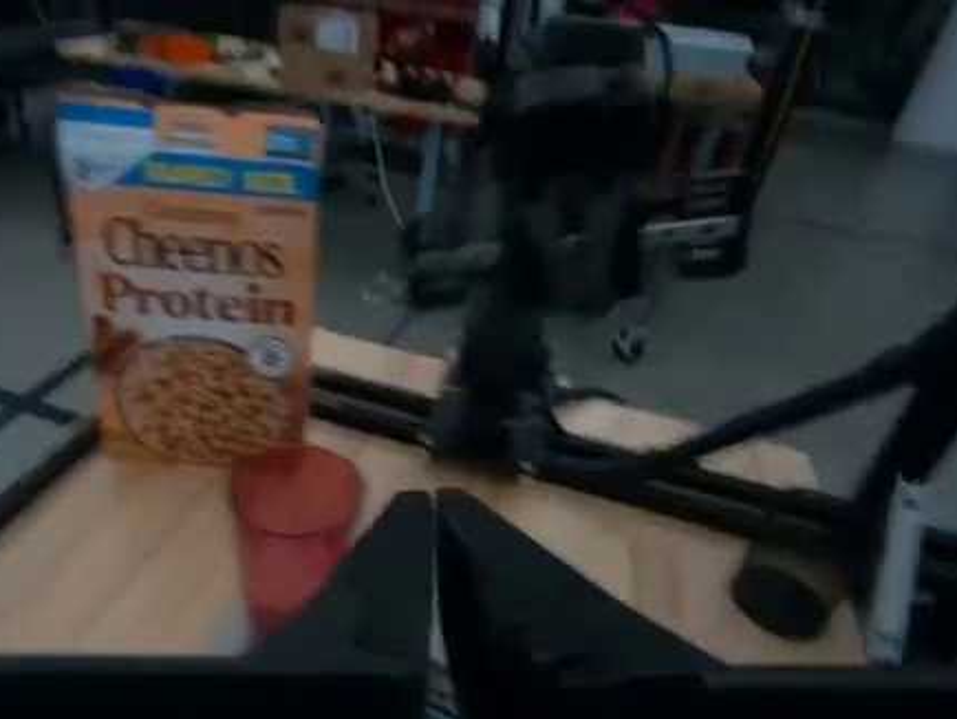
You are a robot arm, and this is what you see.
Let me know the depth of the box near (188, 175).
=> ~22 in.
Is the box near (188, 175) more than 6 in wide, edge to edge? (Y/N)
=> Y.
